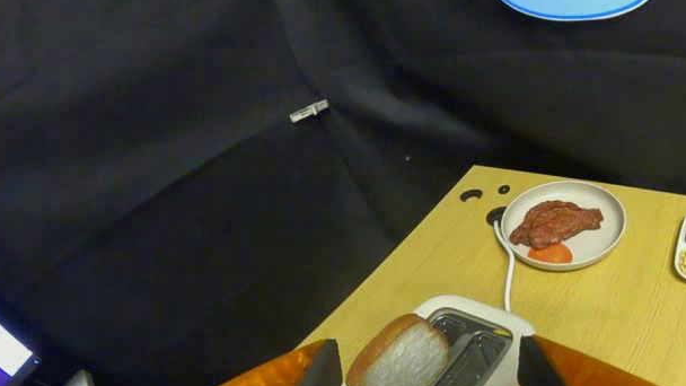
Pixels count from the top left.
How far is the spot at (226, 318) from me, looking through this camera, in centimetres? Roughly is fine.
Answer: Estimated at 80 cm.
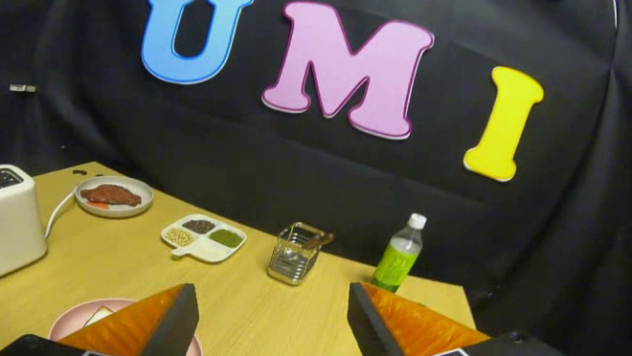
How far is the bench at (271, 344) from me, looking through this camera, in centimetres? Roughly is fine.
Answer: Estimated at 39 cm.
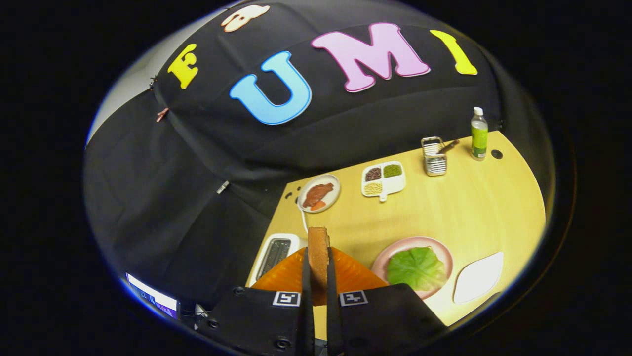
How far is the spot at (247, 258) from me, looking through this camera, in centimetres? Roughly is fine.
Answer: Estimated at 83 cm.
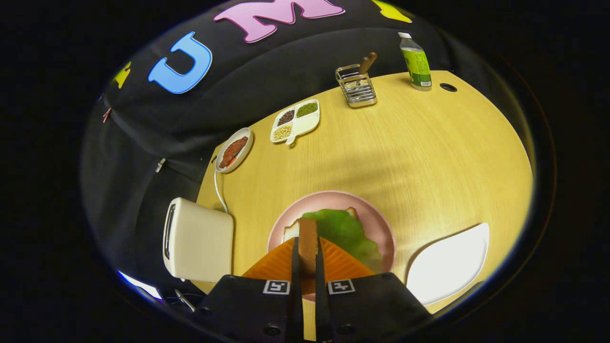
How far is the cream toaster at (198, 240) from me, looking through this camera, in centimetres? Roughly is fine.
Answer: Estimated at 23 cm.
